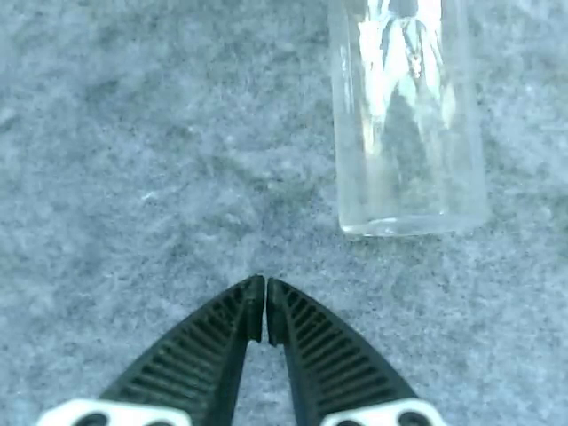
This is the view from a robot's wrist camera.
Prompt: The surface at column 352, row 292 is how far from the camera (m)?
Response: 0.136 m

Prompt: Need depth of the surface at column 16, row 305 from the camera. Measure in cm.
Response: 14.3 cm

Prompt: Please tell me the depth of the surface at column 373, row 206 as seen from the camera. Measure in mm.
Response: 139 mm

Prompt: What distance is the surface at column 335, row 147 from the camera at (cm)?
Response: 14.3 cm

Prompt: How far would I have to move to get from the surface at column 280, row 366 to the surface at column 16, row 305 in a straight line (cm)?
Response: 9.7 cm

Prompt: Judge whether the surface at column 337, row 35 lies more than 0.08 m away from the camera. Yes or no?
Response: yes

